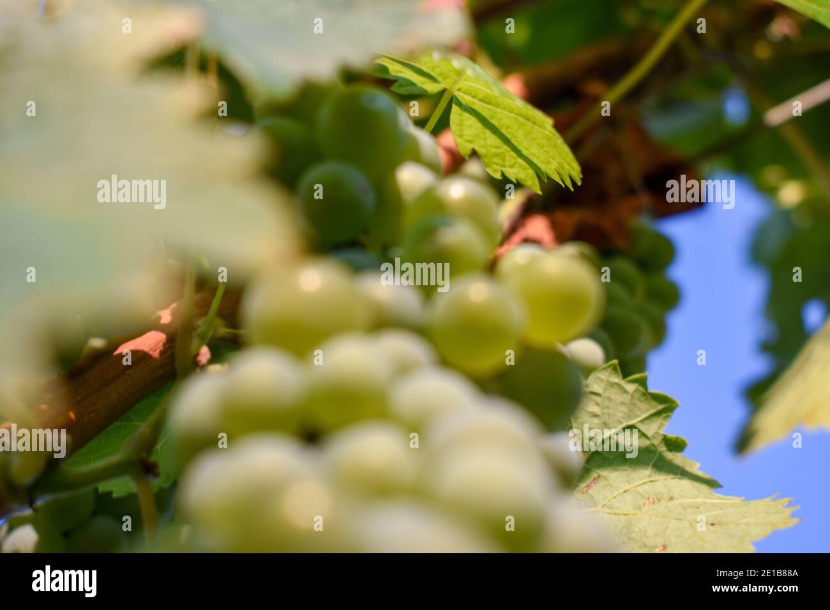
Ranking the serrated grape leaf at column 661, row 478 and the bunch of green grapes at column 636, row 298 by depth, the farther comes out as the bunch of green grapes.
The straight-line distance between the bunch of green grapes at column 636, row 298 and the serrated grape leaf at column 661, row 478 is 0.10 m.
